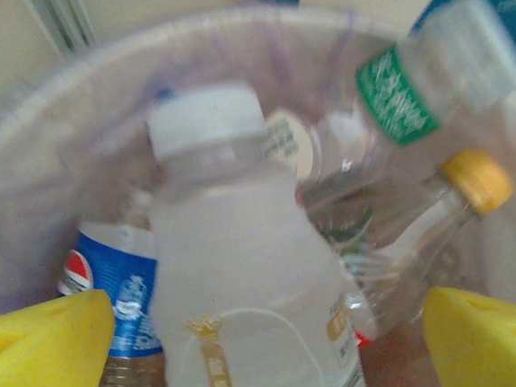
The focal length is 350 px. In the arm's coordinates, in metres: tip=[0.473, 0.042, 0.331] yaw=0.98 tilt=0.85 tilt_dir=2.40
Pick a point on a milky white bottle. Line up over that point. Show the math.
Milky white bottle: pixel (234, 275)
Where the gripper would land: (264, 308)
Error right in the picture ≈ -0.008 m
Error up in the picture ≈ 0.009 m
Picture right, in the arm's axes = (cos(yaw), sin(yaw)) = (cos(0.98), sin(0.98)) = (0.557, 0.830)
Picture up, in the arm's axes = (-sin(yaw), cos(yaw)) = (-0.830, 0.557)
Move = error right * picture right + error up * picture up = -0.008 * (0.557, 0.830) + 0.009 * (-0.830, 0.557) = (-0.012, -0.002) m
New position = tip + move = (0.473, 0.042) + (-0.012, -0.002) = (0.461, 0.040) m
Distance to move = sqrt((-0.012)^2 + (-0.002)^2) = 0.012 m
Lined up before moving (within 0.02 m)? 0.012 < 0.02, so yes
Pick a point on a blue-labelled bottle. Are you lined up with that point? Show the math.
Blue-labelled bottle: pixel (118, 289)
Where the gripper would land: (264, 308)
Error right in the picture ≈ -0.052 m
Error up in the picture ≈ 0.009 m
Picture right, in the arm's axes = (cos(yaw), sin(yaw)) = (cos(0.98), sin(0.98)) = (0.557, 0.830)
Picture up, in the arm's axes = (-sin(yaw), cos(yaw)) = (-0.830, 0.557)
Move = error right * picture right + error up * picture up = -0.052 * (0.557, 0.830) + 0.009 * (-0.830, 0.557) = (-0.036, -0.038) m
New position = tip + move = (0.473, 0.042) + (-0.036, -0.038) = (0.437, 0.004) m
Distance to move = sqrt((-0.036)^2 + (-0.038)^2) = 0.052 m
Lined up (within 0.02 m)? 0.052 >= 0.02, so no
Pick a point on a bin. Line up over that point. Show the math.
Bin: pixel (64, 78)
Where the gripper would land: (264, 308)
Error right in the picture ≈ -0.069 m
Error up in the picture ≈ 0.076 m
Picture right, in the arm's axes = (cos(yaw), sin(yaw)) = (cos(0.98), sin(0.98)) = (0.557, 0.830)
Picture up, in the arm's axes = (-sin(yaw), cos(yaw)) = (-0.830, 0.557)
Move = error right * picture right + error up * picture up = -0.069 * (0.557, 0.830) + 0.076 * (-0.830, 0.557) = (-0.102, -0.015) m
New position = tip + move = (0.473, 0.042) + (-0.102, -0.015) = (0.371, 0.027) m
Distance to move = sqrt((-0.102)^2 + (-0.015)^2) = 0.103 m
Lined up before moving (within 0.02 m)? 0.103 >= 0.02, so no
